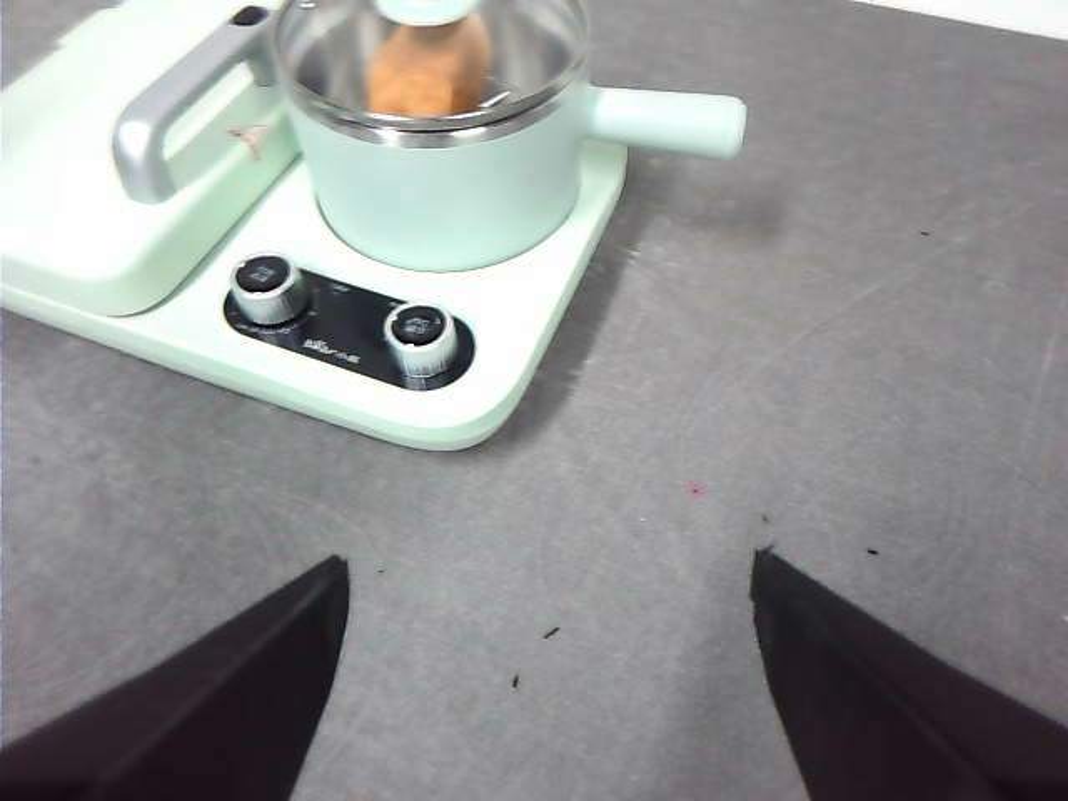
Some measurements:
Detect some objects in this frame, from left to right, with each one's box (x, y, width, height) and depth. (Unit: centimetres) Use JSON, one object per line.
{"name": "mint green electric cooker", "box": [0, 0, 744, 451], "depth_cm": 39.3}
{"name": "mint green pot", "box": [275, 52, 471, 220], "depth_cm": 36.4}
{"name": "brown food piece", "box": [365, 15, 126, 102], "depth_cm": 37.3}

